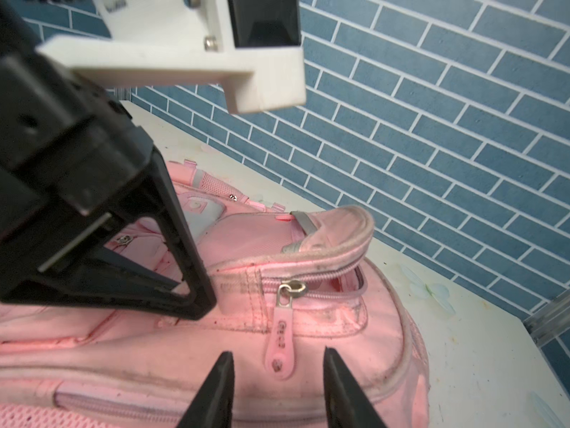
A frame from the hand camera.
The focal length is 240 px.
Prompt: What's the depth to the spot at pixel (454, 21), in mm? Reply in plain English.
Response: The spot at pixel (454, 21) lies at roughly 439 millimetres from the camera.

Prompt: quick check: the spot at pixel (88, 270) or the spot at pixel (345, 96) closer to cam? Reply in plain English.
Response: Looking at the spot at pixel (88, 270) and the spot at pixel (345, 96), the camera sits closer to the spot at pixel (88, 270).

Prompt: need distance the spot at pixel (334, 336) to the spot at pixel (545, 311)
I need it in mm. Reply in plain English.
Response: The actual distance between the spot at pixel (334, 336) and the spot at pixel (545, 311) is close to 672 millimetres.

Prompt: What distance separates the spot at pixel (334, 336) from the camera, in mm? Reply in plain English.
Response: The spot at pixel (334, 336) appears at a camera distance of 128 millimetres.

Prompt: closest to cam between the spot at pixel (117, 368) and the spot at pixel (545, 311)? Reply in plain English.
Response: Between the spot at pixel (117, 368) and the spot at pixel (545, 311), the lens is nearest to the spot at pixel (117, 368).

